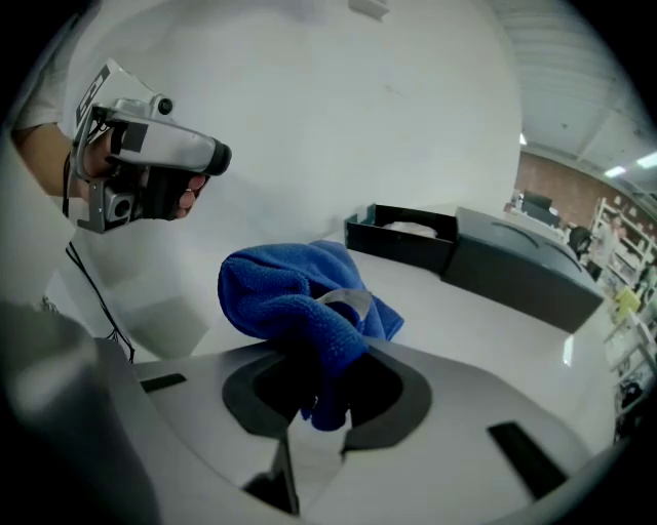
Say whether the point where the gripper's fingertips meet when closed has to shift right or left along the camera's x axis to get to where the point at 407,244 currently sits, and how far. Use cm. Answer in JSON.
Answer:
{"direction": "right", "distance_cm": 11.0}

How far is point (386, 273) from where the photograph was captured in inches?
7.93

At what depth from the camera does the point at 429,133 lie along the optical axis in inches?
12.97

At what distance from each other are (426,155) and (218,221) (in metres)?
0.56

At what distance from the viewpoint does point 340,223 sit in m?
0.36

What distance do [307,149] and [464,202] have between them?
2.381ft

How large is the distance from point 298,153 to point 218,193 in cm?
16.2

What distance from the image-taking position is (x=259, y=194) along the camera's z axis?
0.854ft

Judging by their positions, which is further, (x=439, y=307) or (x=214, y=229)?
(x=214, y=229)

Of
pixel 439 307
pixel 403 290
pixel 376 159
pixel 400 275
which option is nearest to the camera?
pixel 439 307

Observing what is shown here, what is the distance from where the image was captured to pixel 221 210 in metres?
0.24

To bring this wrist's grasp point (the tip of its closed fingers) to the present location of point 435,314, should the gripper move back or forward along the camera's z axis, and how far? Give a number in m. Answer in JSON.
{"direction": "forward", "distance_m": 0.034}

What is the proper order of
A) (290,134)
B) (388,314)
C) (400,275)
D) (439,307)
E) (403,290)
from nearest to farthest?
(388,314) < (439,307) < (403,290) < (400,275) < (290,134)

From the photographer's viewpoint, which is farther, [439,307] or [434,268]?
[434,268]

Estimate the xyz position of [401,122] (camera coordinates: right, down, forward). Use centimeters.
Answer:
(17.6, -34.0, 28.8)

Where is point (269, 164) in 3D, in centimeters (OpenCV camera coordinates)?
(-11.0, -17.2, 24.3)

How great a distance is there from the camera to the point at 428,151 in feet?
1.18

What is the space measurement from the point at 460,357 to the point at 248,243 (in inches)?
14.31

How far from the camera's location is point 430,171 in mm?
399

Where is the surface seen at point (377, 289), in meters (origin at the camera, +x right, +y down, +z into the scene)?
(0.056, 0.035, 0.179)

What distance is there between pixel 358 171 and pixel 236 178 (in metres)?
0.25

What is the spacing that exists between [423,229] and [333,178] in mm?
205

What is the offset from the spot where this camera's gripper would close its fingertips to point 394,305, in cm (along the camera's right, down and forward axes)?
(7.7, -0.4, 5.1)

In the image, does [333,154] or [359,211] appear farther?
[359,211]

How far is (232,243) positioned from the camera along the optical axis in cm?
28.0

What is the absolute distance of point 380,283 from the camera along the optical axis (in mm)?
187

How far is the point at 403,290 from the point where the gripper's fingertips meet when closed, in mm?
117
